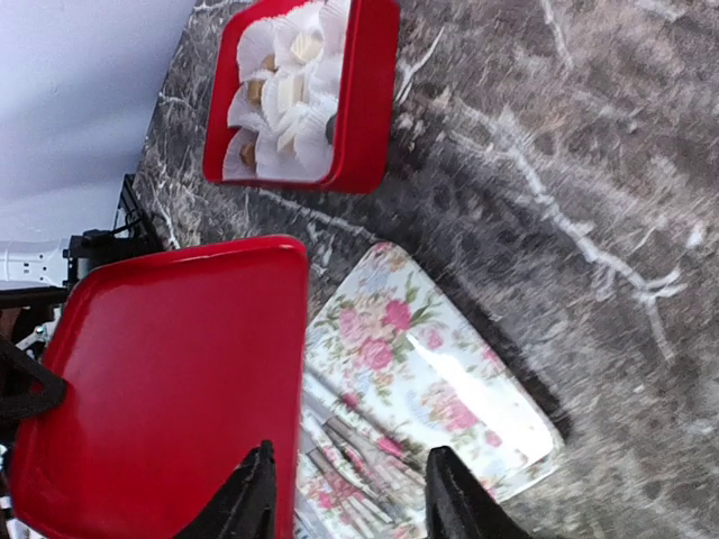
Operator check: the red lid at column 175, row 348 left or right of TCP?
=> Looks like left.
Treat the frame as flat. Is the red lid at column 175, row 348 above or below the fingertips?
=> In the frame, the red lid at column 175, row 348 is above the fingertips.
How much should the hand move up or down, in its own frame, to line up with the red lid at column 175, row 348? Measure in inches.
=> It's 1.3 inches down.
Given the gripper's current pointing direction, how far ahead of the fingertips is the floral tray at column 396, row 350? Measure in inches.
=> Approx. 7.1 inches.
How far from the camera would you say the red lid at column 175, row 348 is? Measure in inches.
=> Roughly 7.5 inches.
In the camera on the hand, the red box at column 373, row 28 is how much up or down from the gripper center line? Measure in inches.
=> Nudge it 5.7 inches up.
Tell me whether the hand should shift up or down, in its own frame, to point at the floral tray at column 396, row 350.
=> You'd move down.
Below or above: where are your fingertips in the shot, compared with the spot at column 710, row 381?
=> The fingertips appear below the spot at column 710, row 381 in the shot.
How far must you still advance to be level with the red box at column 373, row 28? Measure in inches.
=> The red box at column 373, row 28 is 9.7 inches ahead.
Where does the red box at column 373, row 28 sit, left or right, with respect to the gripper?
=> Right, I think.
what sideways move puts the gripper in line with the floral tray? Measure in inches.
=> 1.4 inches to the right, more or less.
